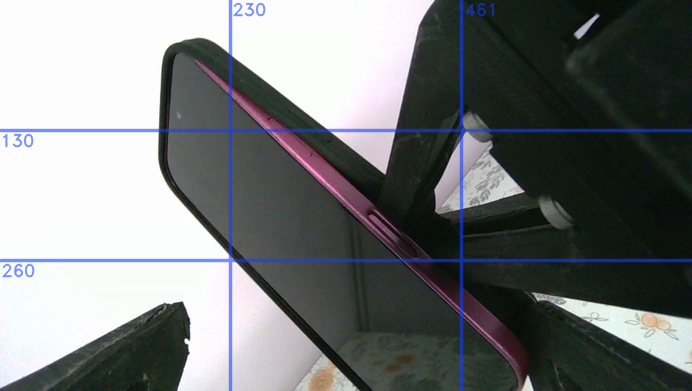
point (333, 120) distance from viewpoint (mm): 455
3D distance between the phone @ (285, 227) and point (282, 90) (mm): 326
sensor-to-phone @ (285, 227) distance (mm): 118
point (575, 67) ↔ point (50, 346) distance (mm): 458
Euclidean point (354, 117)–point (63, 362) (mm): 435
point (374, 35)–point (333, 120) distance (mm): 129
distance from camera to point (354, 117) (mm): 472
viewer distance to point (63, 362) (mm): 62
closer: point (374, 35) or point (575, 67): point (575, 67)
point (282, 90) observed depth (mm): 411
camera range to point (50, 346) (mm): 335
